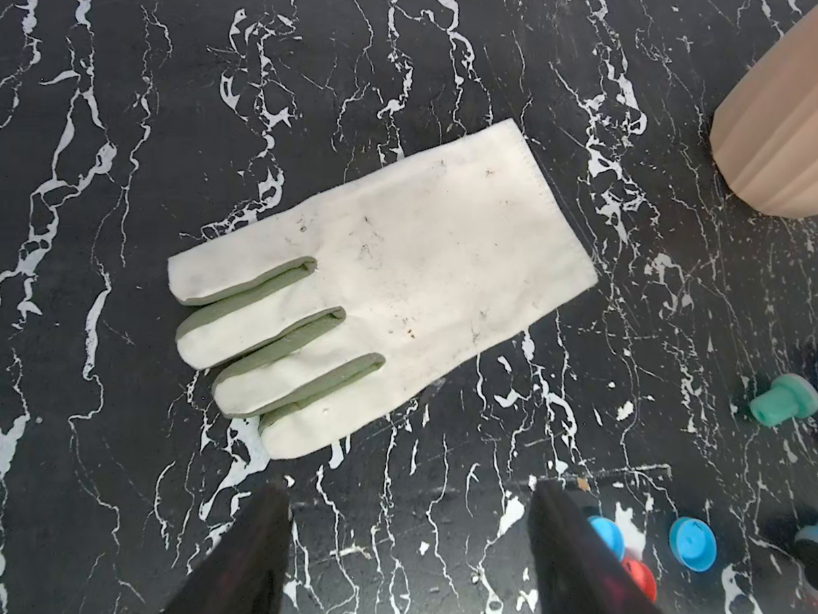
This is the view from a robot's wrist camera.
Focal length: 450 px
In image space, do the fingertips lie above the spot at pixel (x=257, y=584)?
Yes.
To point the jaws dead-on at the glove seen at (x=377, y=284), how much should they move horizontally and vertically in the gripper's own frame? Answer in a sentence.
It's 2.4 cm to the left and 5.9 cm down in the gripper's frame.
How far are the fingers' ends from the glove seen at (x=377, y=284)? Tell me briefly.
About 19.5 cm.
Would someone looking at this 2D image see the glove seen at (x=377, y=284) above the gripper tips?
Yes.
